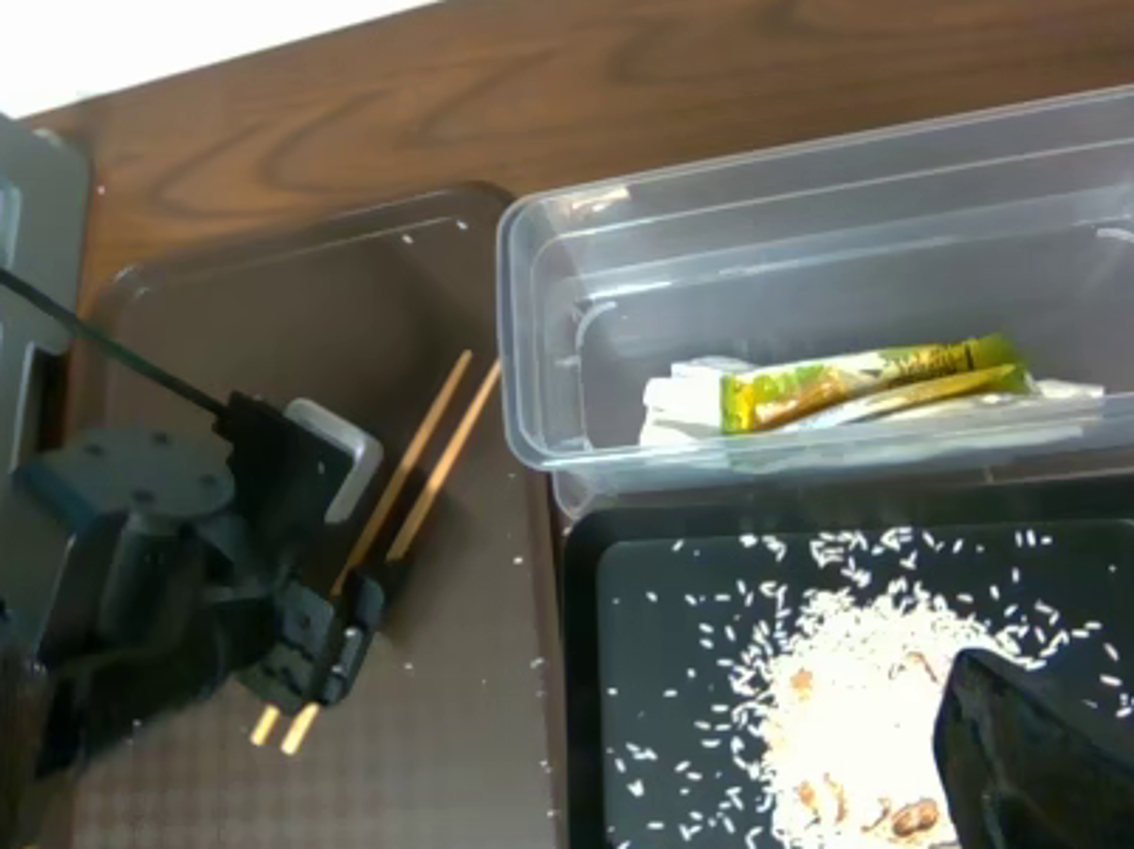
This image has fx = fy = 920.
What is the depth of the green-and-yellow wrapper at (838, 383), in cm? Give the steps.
Physical span: about 13.1 cm
Opposite edges: (721, 407), (1015, 348)
Span in pixels = sqrt((1015 - 721)^2 + (407 - 348)^2) = 300 px
Distance from the camera = focal length * physical span / span in pixels = 920 * 13.1 / 300 = 40.2 cm
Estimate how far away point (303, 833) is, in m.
0.461
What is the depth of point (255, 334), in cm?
57.3
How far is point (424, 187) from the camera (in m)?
0.572
